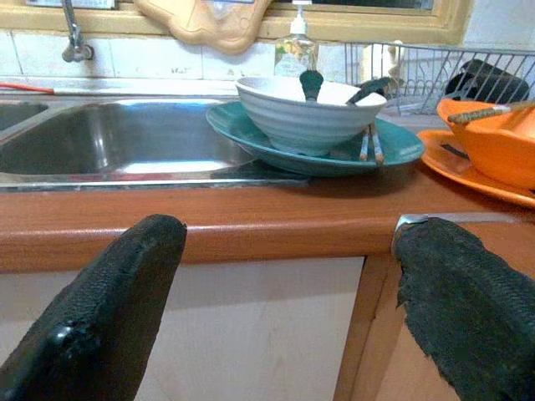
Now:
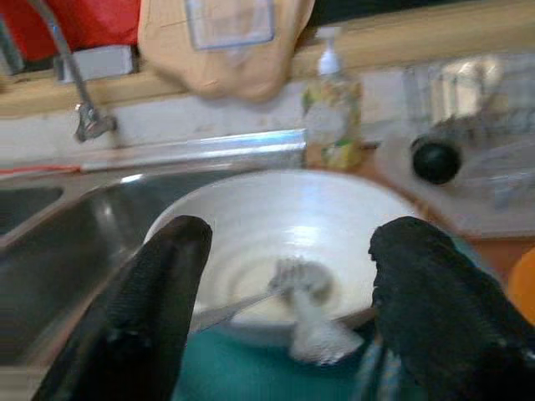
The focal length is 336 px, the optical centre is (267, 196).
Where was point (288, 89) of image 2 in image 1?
[256, 48]
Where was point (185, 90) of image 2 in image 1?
[167, 33]
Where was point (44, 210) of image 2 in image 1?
[39, 115]
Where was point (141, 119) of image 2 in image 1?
[120, 53]
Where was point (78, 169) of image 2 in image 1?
[50, 91]
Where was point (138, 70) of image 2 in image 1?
[118, 7]
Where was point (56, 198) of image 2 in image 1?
[30, 113]
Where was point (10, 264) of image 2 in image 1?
[25, 149]
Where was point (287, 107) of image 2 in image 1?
[252, 62]
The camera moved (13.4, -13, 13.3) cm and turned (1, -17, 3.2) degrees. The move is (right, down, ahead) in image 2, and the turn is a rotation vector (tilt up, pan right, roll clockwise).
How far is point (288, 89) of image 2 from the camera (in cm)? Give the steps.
Same point in image 1: (256, 48)
Lens distortion: small
With the camera's turn undone = (256, 48) rotated by (-1, 17, -3.2) degrees = (349, 48)
Parallax in x = 349 - 288 = 61 px
Pixels from centre = 349 - 267 = 82 px
Depth = (focal length · move right - pixels from centre · move ahead) / parallax = (336 · 13.4 - 82 · 13.3) / 61 = (4502.4 - 1090.6) / 61 = 3411.8 / 61 = 55.9 cm
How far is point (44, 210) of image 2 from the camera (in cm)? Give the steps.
Same point in image 1: (39, 115)
Lens distortion: small
With the camera's turn undone = (39, 115) rotated by (-1, 17, -3.2) degrees = (160, 140)
Parallax in x = 160 - 44 = 116 px
Pixels from centre = 160 - 267 = -107 px
Depth = (focal length · move right - pixels from centre · move ahead) / parallax = (336 · 13.4 - (-107) · 13.3) / 116 = (4502.4 - (-1423.1)) / 116 = 5925.5 / 116 = 51.1 cm
